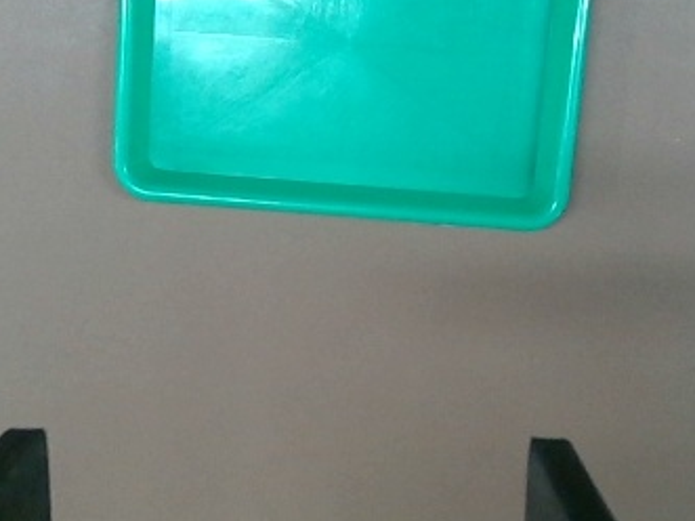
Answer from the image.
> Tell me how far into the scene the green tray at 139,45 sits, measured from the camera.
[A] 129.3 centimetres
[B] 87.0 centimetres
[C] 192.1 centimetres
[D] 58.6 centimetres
[D]
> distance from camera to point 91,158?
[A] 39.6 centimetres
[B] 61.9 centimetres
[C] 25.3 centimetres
[B]
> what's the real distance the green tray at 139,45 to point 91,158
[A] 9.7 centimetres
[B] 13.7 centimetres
[A]
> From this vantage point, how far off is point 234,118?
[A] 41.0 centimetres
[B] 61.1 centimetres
[B]
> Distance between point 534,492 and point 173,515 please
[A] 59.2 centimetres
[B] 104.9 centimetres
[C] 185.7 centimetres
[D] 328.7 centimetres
[A]
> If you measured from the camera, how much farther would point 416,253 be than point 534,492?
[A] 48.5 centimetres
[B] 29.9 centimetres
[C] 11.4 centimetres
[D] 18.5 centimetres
[A]
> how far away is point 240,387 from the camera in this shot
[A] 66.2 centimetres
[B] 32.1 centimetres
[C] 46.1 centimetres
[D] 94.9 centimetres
[A]
